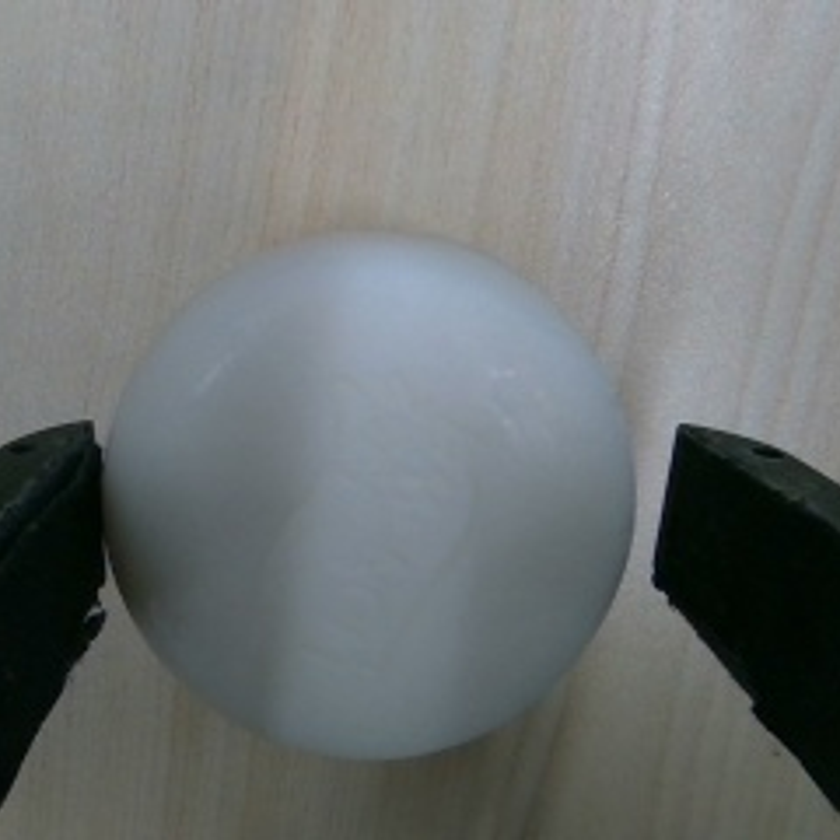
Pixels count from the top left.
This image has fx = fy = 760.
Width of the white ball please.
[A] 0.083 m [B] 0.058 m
[B] 0.058 m

